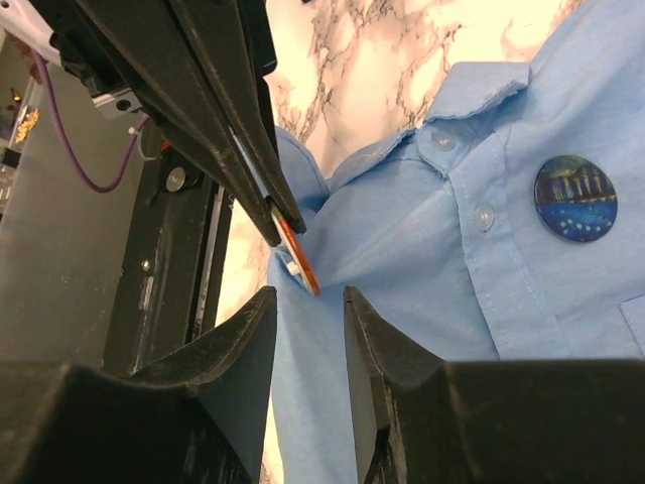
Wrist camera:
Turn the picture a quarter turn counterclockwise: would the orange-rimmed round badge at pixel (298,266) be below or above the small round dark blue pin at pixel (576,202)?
Below
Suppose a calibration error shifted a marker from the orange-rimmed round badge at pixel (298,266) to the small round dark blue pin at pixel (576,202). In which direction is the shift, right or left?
Right
